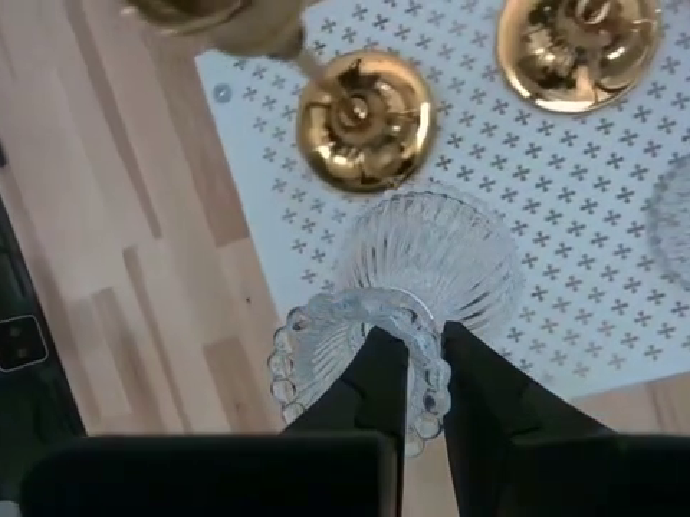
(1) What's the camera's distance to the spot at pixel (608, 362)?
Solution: 0.205 metres.
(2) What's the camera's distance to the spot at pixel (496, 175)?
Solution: 0.211 metres.
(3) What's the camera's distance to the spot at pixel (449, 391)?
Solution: 0.081 metres.
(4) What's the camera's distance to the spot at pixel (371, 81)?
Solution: 0.207 metres.
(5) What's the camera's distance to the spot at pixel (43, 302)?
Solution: 0.442 metres.
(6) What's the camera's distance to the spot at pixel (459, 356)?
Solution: 0.082 metres.
